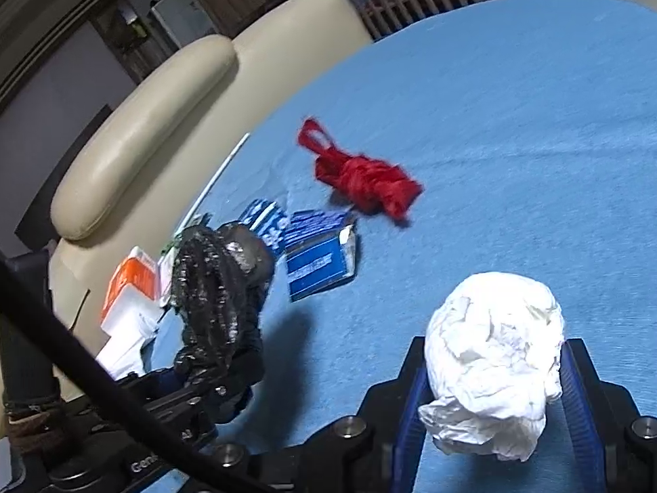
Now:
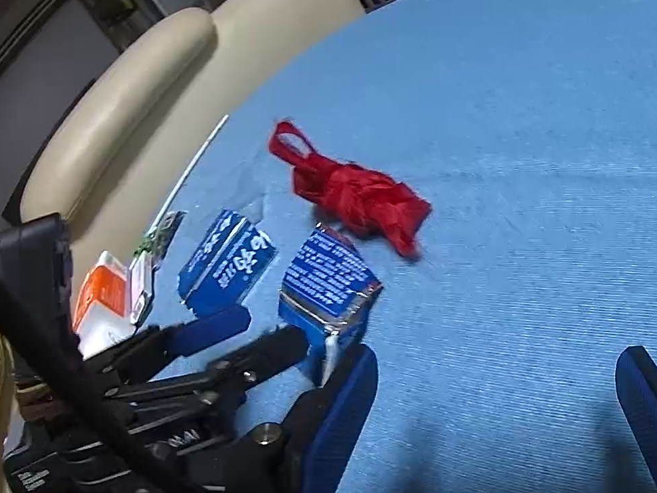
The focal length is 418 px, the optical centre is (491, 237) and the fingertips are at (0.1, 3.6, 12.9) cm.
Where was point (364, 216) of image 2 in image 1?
[369, 192]
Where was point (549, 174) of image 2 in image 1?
[516, 154]
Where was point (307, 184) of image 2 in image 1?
[326, 171]
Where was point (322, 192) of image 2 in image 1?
[338, 176]
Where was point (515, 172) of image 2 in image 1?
[491, 155]
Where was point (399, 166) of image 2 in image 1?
[401, 158]
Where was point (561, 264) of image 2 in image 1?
[521, 214]
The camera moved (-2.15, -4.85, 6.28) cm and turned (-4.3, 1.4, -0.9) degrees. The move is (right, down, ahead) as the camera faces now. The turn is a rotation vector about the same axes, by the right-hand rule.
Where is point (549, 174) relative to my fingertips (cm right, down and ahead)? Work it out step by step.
In image 1: (516, 154)
Lens distortion: small
Without the rotation = (516, 154) rotated by (4.3, -1.4, 0.9) degrees = (508, 121)
Disparity in y = 121 - 174 = -53 px
Pixels from centre = 121 - 237 = -116 px
Depth = (focal length × move down - pixels from centre × move ahead) / disparity = (418 × (-4.85) - (-116) × 6.28) / (-53) = (-2027.3 - (-728.48)) / (-53) = -1298.82 / (-53) = 24.5 cm
Right of the camera = (x - centre x) × depth / focal length = (549 - 491) × 24.5 / 418 = 3.4 cm
Down from the camera = (y - centre y) × depth / focal length = (174 - 237) × 24.5 / 418 = -3.7 cm
From the fingertips = (right, down, depth) - fingertips = (3.4, -3.7, 24.5) - (0.1, 3.6, 12.9) = (3.3, -7.3, 11.6) cm
Would closing now pinch that exact spot? no
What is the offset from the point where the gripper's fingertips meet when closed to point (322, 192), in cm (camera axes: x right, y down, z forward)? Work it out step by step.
In image 1: (338, 176)
Lens distortion: small
Without the rotation = (338, 176) rotated by (4.3, -1.4, 0.9) degrees = (325, 140)
Disparity in y = 140 - 192 = -52 px
Pixels from centre = 140 - 237 = -97 px
Depth = (focal length × move down - pixels from centre × move ahead) / disparity = (418 × (-4.85) - (-97) × 6.28) / (-52) = (-2027.3 - (-609.16)) / (-52) = -1418.14 / (-52) = 27.3 cm
Right of the camera ≈ -11.8 cm
Down from the camera ≈ -3.1 cm
From the fingertips = (right, down, depth) - fingertips = (-11.8, -3.1, 27.3) - (0.1, 3.6, 12.9) = (-11.9, -6.7, 14.4) cm
Would closing now pinch that exact spot? no
